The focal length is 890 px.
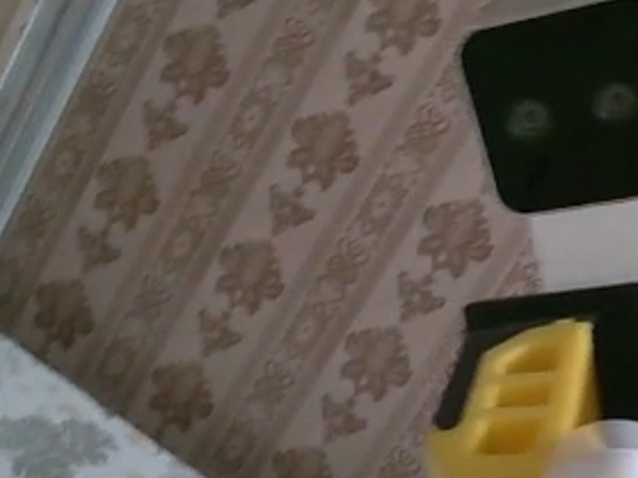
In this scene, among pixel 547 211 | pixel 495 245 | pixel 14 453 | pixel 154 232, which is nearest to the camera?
pixel 547 211

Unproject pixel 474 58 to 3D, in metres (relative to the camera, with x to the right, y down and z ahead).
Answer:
(0.032, -0.037, 0.186)

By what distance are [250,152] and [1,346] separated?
0.28 meters

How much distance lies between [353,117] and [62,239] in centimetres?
31.0

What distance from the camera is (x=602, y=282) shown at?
0.641 feet

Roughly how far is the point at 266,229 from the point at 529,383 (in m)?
0.68

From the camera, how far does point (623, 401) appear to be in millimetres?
183

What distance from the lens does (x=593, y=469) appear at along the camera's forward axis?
90 millimetres

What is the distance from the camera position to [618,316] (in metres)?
0.18

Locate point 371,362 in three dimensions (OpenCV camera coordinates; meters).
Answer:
(0.048, 0.111, 0.802)

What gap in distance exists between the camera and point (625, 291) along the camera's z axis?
18.4 cm

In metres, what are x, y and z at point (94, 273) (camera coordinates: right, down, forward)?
(-0.209, 0.035, 0.892)

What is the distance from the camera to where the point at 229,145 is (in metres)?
0.84

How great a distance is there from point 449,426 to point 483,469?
0.02 m

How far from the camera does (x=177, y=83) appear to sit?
85.4 centimetres

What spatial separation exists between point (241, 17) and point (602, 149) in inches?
26.81

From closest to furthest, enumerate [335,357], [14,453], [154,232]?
[14,453]
[335,357]
[154,232]

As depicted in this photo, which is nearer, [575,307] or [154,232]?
[575,307]

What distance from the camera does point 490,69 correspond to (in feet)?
0.61

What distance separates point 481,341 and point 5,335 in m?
0.82

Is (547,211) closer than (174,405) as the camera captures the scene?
Yes

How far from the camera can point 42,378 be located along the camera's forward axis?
81.1cm

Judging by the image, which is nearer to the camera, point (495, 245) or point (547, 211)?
point (547, 211)
